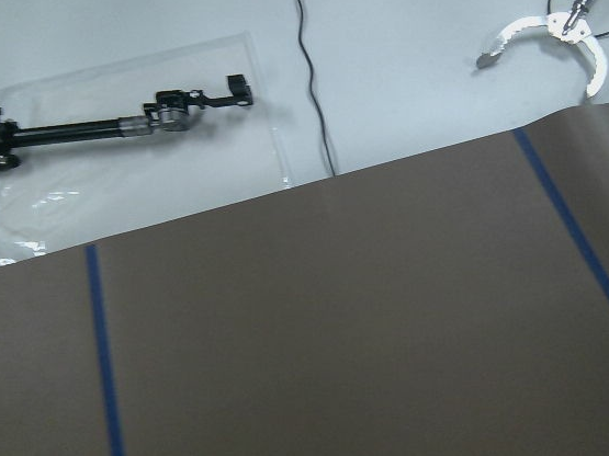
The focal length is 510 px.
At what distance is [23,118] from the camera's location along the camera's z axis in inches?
23.50

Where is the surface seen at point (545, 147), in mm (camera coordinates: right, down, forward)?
(215, -72, 449)

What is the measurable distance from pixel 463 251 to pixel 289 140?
24.1cm

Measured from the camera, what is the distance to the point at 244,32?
63.8cm

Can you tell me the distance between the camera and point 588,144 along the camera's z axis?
448mm

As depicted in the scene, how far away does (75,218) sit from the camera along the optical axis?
1.773 ft

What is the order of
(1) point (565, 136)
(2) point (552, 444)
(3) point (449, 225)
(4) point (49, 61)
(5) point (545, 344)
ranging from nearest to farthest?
1. (2) point (552, 444)
2. (5) point (545, 344)
3. (3) point (449, 225)
4. (1) point (565, 136)
5. (4) point (49, 61)

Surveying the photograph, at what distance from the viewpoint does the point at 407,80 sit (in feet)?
1.98

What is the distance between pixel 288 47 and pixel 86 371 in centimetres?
43.0

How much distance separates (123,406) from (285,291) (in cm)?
14.7

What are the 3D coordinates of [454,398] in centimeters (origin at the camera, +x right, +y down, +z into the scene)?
(11.0, 12.4, 36.7)

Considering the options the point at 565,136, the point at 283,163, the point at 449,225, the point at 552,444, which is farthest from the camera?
the point at 283,163

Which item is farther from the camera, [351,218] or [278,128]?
[278,128]

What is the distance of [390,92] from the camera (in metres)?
0.59

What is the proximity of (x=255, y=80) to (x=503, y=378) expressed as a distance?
0.42 m

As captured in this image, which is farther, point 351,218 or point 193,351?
point 351,218

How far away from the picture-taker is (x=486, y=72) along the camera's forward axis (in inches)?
23.71

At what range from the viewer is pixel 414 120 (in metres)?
0.57

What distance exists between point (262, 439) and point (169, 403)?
0.07 meters

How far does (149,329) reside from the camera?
0.41 meters

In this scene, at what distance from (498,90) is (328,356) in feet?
1.26

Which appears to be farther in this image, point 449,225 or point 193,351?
point 449,225

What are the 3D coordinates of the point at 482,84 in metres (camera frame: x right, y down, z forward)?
(0.207, -0.167, 0.589)
